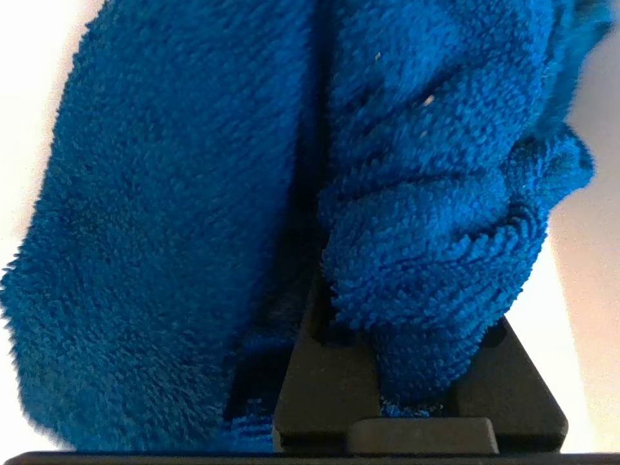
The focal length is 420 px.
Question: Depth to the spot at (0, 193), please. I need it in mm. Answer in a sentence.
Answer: It's roughly 129 millimetres from the lens.

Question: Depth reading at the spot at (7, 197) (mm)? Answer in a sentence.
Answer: I'd estimate 130 millimetres.

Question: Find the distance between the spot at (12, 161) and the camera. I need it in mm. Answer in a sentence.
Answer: The camera is 128 millimetres from the spot at (12, 161).

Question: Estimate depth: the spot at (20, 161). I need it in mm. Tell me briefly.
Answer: 128 millimetres or so.

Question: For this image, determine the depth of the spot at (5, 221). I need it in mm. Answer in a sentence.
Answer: It's roughly 131 millimetres from the lens.

